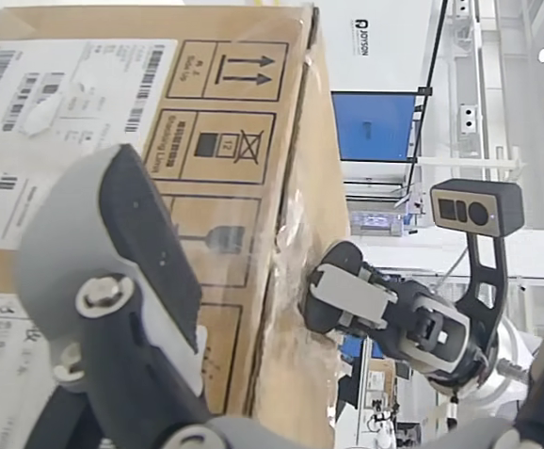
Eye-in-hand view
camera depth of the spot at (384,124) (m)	4.0
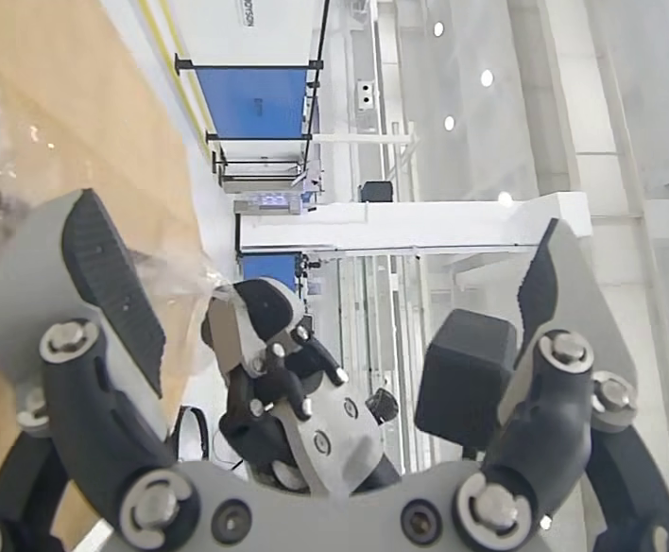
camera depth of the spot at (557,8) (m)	6.8
